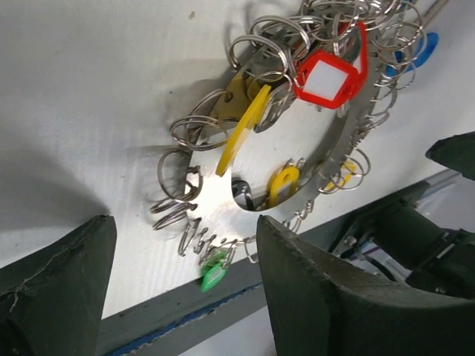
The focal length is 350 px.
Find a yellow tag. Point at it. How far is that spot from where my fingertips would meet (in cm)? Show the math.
Where the fingertips would meet: at (184, 221), depth: about 14.9 cm
Yellow tag: at (253, 114), depth: about 14.2 cm
Forward = object depth - fingertip depth = 14.2 - 14.9 = -0.7 cm
Right of the fingertips: about 2.8 cm
Down from the fingertips: about -4.4 cm
Straight-line distance = sqrt(forward^2 + right^2 + down^2) = sqrt((-0.7)^2 + 2.8^2 + (-4.4)^2) = 5.3 cm
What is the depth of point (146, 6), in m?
0.113
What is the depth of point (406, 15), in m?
0.201
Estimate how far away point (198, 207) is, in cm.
18.3
